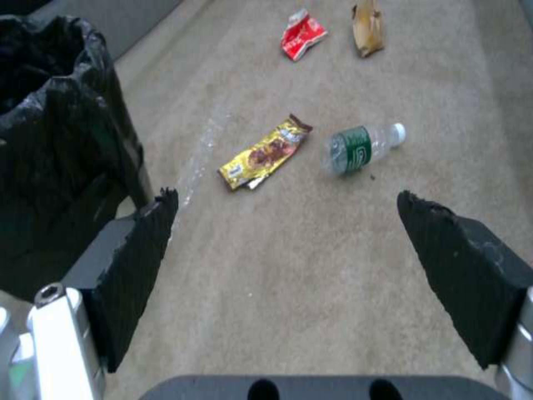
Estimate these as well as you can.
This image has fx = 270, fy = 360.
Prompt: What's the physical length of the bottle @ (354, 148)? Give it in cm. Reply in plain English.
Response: 17.1 centimetres.

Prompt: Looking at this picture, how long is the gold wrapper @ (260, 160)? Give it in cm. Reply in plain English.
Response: Best guess, 20.5 centimetres.

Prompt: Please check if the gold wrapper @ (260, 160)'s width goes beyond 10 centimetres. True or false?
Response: False

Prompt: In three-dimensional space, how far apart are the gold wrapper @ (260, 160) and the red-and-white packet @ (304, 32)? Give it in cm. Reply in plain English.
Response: Around 44.6 centimetres, point to point.

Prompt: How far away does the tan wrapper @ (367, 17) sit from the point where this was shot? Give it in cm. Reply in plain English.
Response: Maybe 78.1 centimetres.

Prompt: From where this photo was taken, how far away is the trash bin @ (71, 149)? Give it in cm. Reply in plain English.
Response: The depth is 27.5 centimetres.

